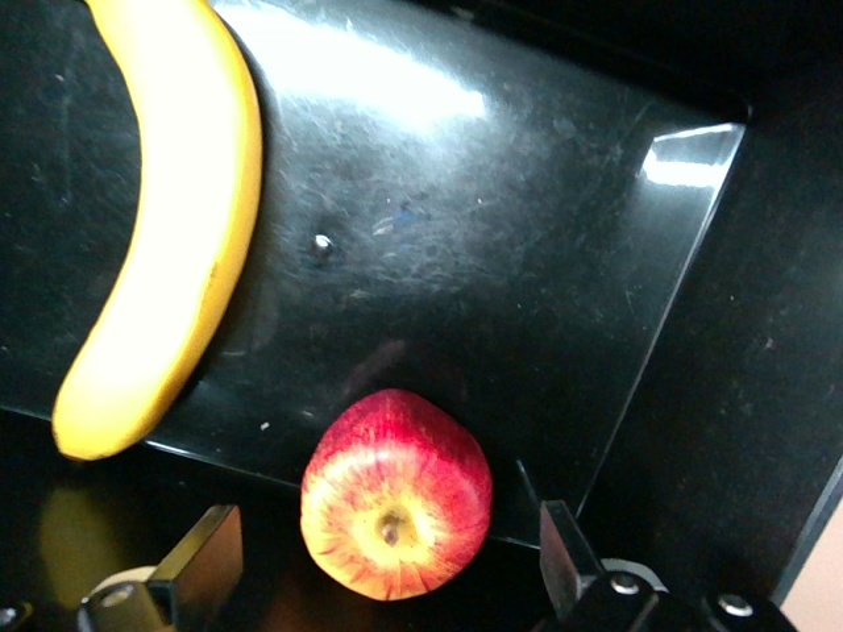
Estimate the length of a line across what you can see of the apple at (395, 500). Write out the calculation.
Physical size ~ 7.1 cm
Opposite edges: (341, 582), (451, 418)
Apparent size = sqrt((451 - 341)**2 + (582 - 418)**2) = 197 px
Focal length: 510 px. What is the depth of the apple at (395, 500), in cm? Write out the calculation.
Distance = focal length * physical size / apparent size = 510 * 7.1 / 197 = 18.4 cm
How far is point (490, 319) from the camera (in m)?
0.222
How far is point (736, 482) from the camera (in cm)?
16.0
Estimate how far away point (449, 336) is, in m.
0.224
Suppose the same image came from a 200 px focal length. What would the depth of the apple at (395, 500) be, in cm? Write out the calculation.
Distance = focal length * physical size / apparent size = 200 * 7.1 / 197 = 7.2 cm
